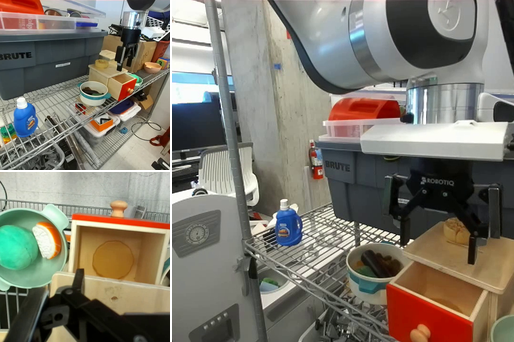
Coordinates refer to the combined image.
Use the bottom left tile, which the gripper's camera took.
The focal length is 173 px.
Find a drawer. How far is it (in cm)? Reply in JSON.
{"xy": [121, 220], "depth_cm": 19.2}
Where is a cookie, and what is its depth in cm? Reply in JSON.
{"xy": [112, 259], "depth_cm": 27.6}
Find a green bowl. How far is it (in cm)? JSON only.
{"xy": [26, 275], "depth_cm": 28.1}
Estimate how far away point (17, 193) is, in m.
0.931
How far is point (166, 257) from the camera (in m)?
0.262
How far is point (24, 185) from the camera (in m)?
0.921
